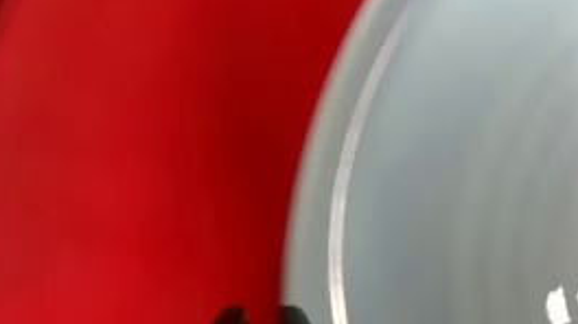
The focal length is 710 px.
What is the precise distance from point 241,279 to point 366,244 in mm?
23

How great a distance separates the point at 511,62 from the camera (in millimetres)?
126

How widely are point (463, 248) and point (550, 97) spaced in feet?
0.103

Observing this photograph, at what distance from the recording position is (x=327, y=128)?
122mm

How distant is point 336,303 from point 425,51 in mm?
46

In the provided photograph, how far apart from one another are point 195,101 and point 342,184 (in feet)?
0.095

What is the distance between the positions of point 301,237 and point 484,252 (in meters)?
0.034

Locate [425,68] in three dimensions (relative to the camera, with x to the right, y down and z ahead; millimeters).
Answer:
(23, -16, 122)

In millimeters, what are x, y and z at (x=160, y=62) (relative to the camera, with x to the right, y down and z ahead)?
(-22, -17, 119)

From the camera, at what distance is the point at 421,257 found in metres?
0.129

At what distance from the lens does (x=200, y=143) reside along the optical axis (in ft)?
0.405

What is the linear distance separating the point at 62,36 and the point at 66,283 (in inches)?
1.66

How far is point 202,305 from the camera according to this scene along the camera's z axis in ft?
0.423

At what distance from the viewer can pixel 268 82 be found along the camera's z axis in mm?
124

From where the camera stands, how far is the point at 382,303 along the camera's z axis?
12.9 centimetres

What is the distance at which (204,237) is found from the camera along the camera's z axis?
12.7cm

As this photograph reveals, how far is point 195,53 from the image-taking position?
120 millimetres

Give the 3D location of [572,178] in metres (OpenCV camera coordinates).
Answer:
(0.052, 0.003, 0.132)
